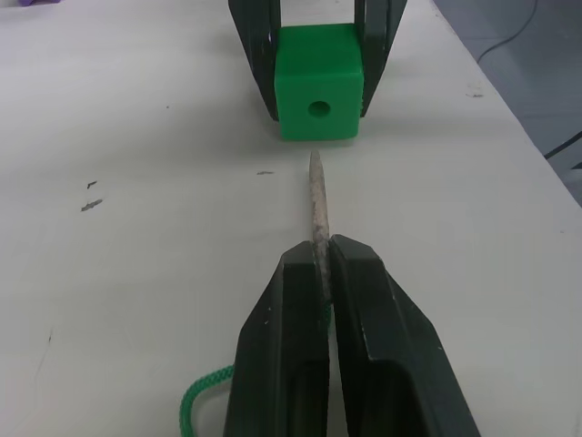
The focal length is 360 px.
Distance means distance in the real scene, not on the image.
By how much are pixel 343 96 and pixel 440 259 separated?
2.39 inches

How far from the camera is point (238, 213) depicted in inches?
4.80

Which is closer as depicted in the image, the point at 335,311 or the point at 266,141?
the point at 335,311

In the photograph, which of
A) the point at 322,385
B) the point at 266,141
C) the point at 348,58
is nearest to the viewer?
the point at 322,385

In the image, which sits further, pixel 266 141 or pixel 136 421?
pixel 266 141

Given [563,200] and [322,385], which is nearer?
[322,385]

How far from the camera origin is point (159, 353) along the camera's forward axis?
97 millimetres

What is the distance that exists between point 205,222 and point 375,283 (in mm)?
68

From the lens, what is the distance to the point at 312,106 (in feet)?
0.410

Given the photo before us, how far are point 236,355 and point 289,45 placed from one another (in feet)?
0.334

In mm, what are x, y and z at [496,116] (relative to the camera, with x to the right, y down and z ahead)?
(85, -41, 145)

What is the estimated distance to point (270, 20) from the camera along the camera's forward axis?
120 mm

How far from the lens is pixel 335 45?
0.394ft

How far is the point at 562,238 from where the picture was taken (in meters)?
0.113

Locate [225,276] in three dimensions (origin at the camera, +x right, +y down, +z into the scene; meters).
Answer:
(-0.020, 0.018, 0.109)

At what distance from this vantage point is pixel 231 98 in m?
0.156

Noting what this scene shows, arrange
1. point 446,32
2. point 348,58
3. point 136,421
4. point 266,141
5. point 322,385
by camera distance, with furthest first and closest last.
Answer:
point 446,32, point 266,141, point 348,58, point 136,421, point 322,385

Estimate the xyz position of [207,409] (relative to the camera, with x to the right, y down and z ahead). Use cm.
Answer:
(-2.0, 4.7, 8.8)

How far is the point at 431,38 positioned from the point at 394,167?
0.301 feet

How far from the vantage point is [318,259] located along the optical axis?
0.306ft

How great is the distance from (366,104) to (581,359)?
0.100 meters

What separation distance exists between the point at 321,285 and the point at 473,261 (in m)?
0.061

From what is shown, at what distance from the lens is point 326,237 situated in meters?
0.101
